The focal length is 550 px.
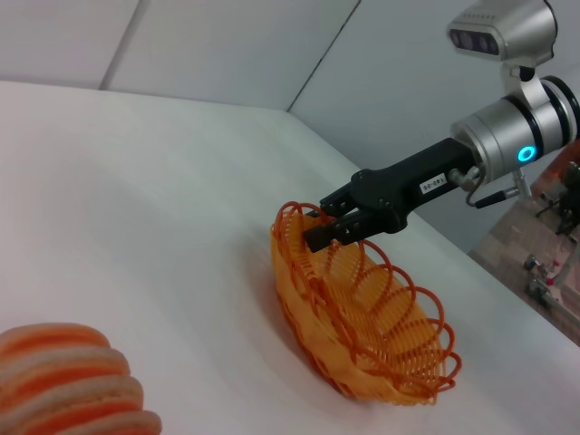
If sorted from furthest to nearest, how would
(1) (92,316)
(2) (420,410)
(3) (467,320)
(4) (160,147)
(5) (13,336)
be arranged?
(3) (467,320) → (4) (160,147) → (2) (420,410) → (1) (92,316) → (5) (13,336)

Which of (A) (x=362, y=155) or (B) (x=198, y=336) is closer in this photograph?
(B) (x=198, y=336)

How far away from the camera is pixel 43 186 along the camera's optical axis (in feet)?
1.13

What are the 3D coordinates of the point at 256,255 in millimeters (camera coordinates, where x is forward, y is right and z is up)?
(428, -21, -27)

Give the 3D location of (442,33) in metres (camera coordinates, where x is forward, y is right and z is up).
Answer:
(0.752, 0.214, 0.252)

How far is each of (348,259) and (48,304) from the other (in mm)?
249

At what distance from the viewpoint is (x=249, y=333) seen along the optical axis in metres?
0.34

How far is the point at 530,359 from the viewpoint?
581mm

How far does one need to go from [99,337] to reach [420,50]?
0.67 meters

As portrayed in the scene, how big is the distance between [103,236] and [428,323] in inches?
9.40

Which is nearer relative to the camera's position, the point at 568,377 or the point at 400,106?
the point at 568,377

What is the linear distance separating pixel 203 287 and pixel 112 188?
10.0 centimetres

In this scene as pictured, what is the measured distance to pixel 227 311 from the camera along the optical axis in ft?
1.14

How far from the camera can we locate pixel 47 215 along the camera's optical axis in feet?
1.06

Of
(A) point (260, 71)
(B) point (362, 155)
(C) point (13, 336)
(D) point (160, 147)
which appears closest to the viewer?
(C) point (13, 336)

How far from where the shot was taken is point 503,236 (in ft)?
9.94

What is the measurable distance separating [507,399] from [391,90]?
469 millimetres

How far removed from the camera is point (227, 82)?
2.179ft

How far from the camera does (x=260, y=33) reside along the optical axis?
2.123ft

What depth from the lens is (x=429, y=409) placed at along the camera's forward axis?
0.39m

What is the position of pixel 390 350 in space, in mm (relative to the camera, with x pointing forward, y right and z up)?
(411, 79, -97)

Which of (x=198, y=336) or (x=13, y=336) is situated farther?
(x=198, y=336)

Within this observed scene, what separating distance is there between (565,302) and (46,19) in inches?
111.28
